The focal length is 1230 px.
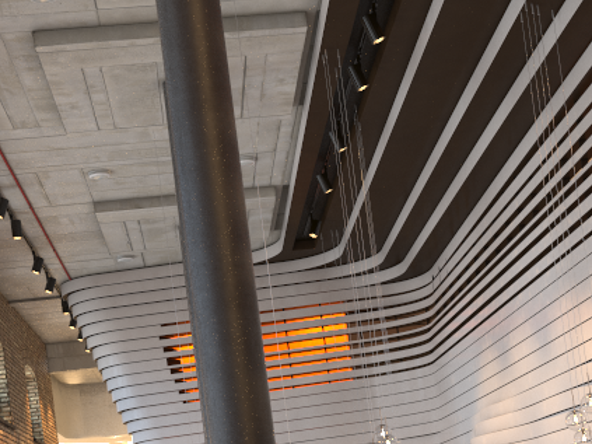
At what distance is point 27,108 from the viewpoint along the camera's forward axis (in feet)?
42.2

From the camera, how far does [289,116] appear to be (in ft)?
44.5

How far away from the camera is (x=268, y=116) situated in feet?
44.3

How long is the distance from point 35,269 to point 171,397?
3.22 metres

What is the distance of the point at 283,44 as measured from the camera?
1165 centimetres

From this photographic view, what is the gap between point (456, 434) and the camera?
17.3 metres

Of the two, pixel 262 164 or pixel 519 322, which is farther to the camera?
pixel 262 164

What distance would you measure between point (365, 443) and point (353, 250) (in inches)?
120

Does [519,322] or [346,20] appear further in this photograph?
[519,322]

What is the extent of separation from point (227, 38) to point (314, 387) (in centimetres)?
923

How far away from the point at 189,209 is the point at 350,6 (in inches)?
161

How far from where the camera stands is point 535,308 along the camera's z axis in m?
12.9

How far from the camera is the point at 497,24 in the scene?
438 inches

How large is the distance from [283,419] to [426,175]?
20.1ft

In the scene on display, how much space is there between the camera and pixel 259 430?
6977 millimetres

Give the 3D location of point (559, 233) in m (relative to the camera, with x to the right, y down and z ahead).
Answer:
(2.52, 0.10, 11.93)

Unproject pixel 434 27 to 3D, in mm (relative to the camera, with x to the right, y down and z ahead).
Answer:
(1194, -1622, 11029)

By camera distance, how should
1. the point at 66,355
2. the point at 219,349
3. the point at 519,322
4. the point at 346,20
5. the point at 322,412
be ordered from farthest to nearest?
the point at 66,355, the point at 322,412, the point at 519,322, the point at 346,20, the point at 219,349

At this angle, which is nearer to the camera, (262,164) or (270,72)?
(270,72)

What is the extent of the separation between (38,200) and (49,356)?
415 inches

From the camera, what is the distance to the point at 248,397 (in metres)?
7.00

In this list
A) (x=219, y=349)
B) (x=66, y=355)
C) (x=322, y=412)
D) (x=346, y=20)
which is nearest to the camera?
(x=219, y=349)

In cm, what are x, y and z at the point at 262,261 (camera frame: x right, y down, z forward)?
(-53, 63, 1987)
